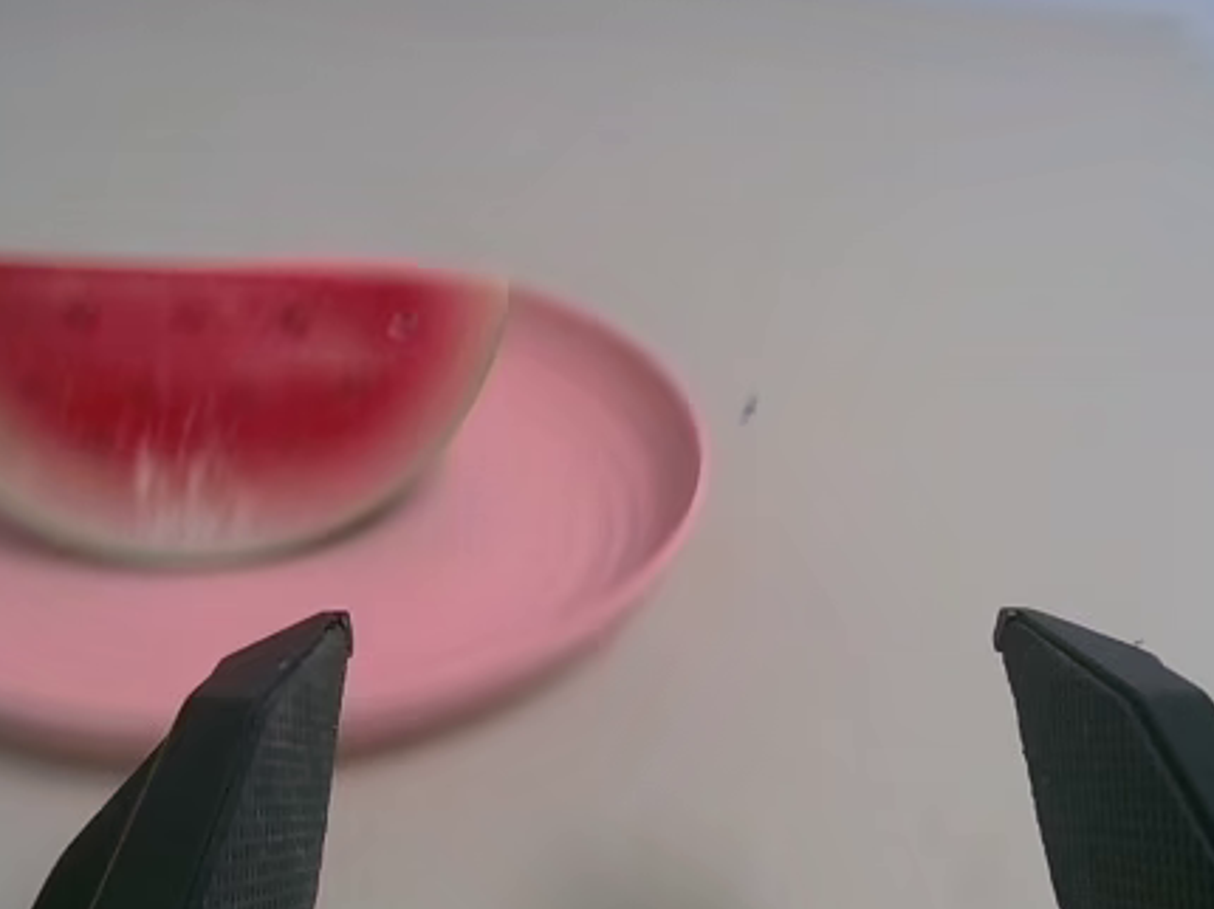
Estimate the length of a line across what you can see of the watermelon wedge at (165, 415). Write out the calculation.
Real size ≈ 6.5 cm
Edge pixels: (161, 565), (170, 265)
Size in the image = sqrt((170 - 161)^2 + (565 - 265)^2) = 300 px
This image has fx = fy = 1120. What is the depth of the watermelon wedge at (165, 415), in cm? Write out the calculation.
Depth = focal length * real size / size in the image = 1120 * 6.5 / 300 = 24.3 cm
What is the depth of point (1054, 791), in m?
0.114
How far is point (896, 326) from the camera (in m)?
0.381
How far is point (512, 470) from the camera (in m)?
0.293
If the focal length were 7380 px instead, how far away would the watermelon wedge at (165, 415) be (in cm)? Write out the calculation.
Depth = focal length * real size / size in the image = 7380 * 6.5 / 300 = 159.9 cm
